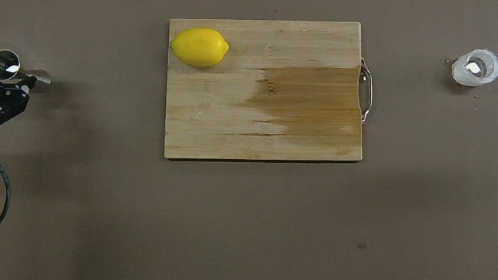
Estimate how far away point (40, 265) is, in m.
0.826
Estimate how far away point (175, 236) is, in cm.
84.8
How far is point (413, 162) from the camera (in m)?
0.871
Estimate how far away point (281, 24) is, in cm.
88.7
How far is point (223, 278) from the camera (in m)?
0.845
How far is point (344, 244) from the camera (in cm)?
85.1
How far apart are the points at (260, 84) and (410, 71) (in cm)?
26.8
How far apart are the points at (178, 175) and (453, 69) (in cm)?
50.6
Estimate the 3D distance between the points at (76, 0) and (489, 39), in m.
0.737
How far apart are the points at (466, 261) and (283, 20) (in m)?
0.516
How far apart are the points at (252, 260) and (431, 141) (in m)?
0.369
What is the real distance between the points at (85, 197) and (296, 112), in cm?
38.6
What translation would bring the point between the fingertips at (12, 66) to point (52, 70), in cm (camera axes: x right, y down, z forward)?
1.9, -0.1, 9.9
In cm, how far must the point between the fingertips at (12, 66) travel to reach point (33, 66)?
10.1
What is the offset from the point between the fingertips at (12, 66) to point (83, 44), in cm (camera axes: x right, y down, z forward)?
7.2, -4.7, 10.6
